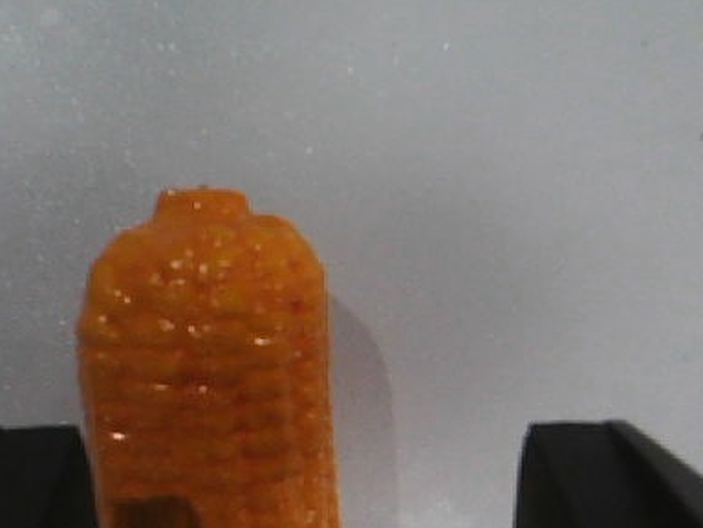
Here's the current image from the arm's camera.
the corn seen at (x=218, y=475) observed depth (inches): 5.5
pixel (x=48, y=345) distance from lens (inches): 7.3
pixel (x=339, y=323) depth value (inches): 7.4
pixel (x=48, y=105) depth value (inches): 7.4
distance camera to pixel (x=149, y=213) (inches): 7.4
depth of pixel (x=260, y=32) (inches): 7.6
